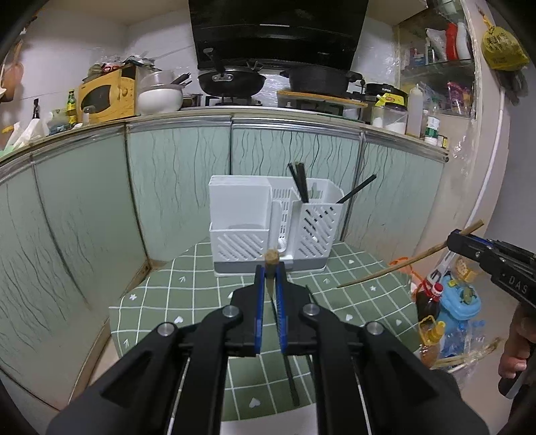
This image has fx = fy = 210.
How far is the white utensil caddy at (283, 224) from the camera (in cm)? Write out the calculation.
True size ~ 23.6 cm
Endpoints: (210, 224), (338, 224)
Size in the image = 338 - 210 = 128 px
Depth = focal length * true size / size in the image = 210 * 23.6 / 128 = 38.7 cm
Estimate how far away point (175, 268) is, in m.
0.393
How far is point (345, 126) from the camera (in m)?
0.601
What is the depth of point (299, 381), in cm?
22.0
